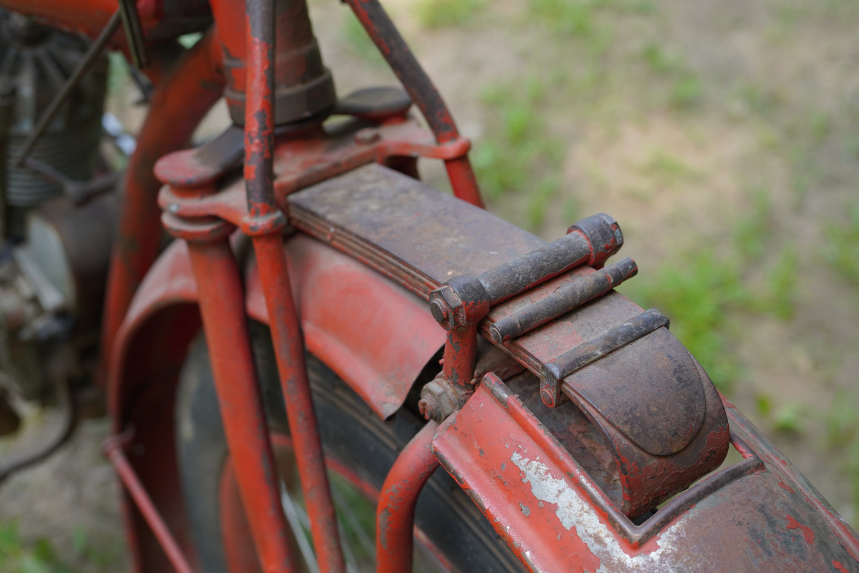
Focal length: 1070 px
<question>Does a 5 centimeters opening suffice to grasp the frame tube at (402, 501) across its width? Reply YES or NO.</question>
<answer>YES.</answer>
<question>Depth reading at the frame tube at (402, 501) (centimetres)?</question>
<answer>57.6 centimeters.</answer>
